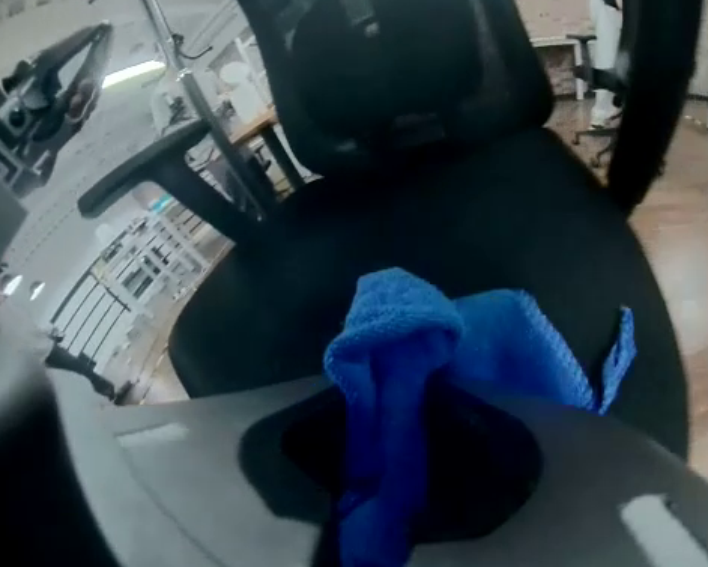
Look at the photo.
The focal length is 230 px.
The cloth seen at (430,342) — depth? Tell me briefly.
Answer:
8.4 centimeters.
Please report the distance between the lens and the point at (550,184). Tell me briefly.
Answer:
The depth is 17.1 centimeters.
Camera-wise, the point at (232,167) or the point at (402,113), which is closer? Tell me briefly.
Answer:
Pretty sure it's the point at (402,113).
